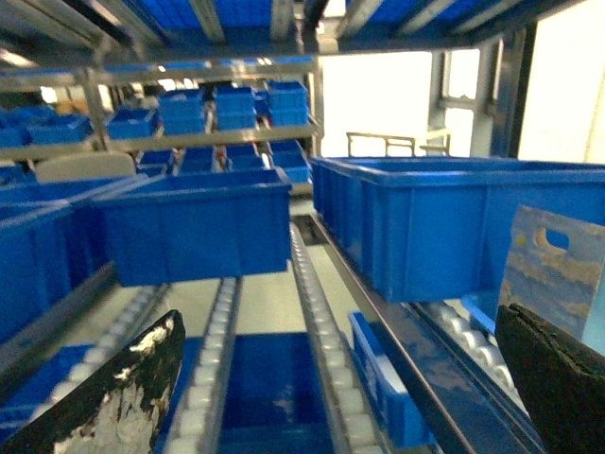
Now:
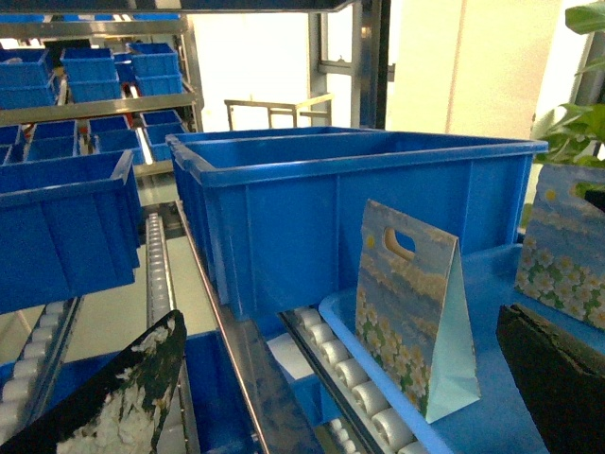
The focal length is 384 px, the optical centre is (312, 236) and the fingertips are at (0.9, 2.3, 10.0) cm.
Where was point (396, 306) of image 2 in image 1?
[544, 294]
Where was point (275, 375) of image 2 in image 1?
[427, 342]
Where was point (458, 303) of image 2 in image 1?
out of view
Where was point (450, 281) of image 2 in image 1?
[604, 268]
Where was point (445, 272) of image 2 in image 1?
[600, 260]
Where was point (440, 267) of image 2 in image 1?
[595, 255]
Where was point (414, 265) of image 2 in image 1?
[567, 256]
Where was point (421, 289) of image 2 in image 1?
[573, 277]
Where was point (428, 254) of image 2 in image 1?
[583, 246]
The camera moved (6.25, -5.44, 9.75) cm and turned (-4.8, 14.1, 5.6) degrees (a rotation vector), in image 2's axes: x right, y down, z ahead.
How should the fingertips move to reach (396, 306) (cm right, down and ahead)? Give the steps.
In image 1: (544, 294)
Lens distortion: small
Corrected for the turn = (544, 294) rotated by (4.8, -14.1, -5.6) degrees = (431, 241)
Disparity in y = 241 − 306 = -65 px
Pixels from centre = 241 − 236 = 5 px
Depth = (focal length × move down − pixels from centre × move ahead) ÷ disparity = (384 × (-5.44) − 5 × 9.75) ÷ (-65) = (-2088.96 − 48.75) ÷ (-65) = -2137.71 ÷ (-65) = 32.9 cm
Right of the camera = (x − centre x) × depth ÷ focal length = (396 − 312) × 32.9 ÷ 384 = 7.2 cm
Down from the camera = (y − centre y) × depth ÷ focal length = (306 − 236) × 32.9 ÷ 384 = 6.0 cm
From the fingertips = (right, down, depth) − fingertips = (7.2, 6.0, 32.9) − (0.9, 2.3, 10.0) = (6.3, 3.7, 22.9) cm
Between the fingers? no
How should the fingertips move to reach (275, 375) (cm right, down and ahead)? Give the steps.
In image 1: (427, 342)
Lens distortion: small
Corrected for the turn = (427, 342) rotated by (4.8, -14.1, -5.6) degrees = (336, 298)
Disparity in y = 298 − 375 = -77 px
Pixels from centre = 298 − 236 = 62 px
Depth = (focal length × move down − pixels from centre × move ahead) ÷ disparity = (384 × (-5.44) − 62 × 9.75) ÷ (-77) = (-2088.96 − 604.5) ÷ (-77) = -2693.46 ÷ (-77) = 35.0 cm
Right of the camera ≈ -3.4 cm
Down from the camera ≈ 12.8 cm
From the fingertips = (right, down, depth) − fingertips = (-3.4, 12.8, 35.0) − (0.9, 2.3, 10.0) = (-4.3, 10.5, 25.0) cm
Between the fingers? no
